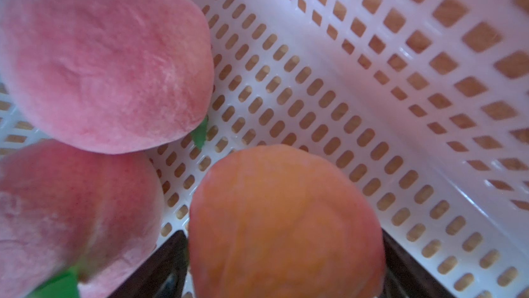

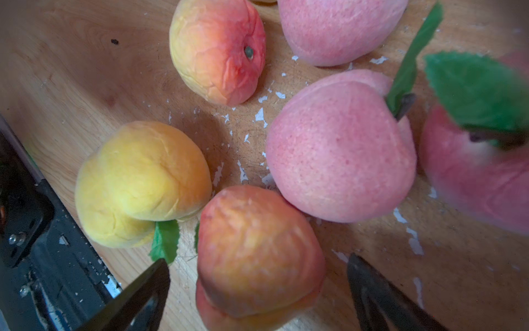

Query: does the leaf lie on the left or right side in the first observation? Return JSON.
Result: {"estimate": "left"}
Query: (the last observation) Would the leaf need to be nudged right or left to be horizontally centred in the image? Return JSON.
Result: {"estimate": "right"}
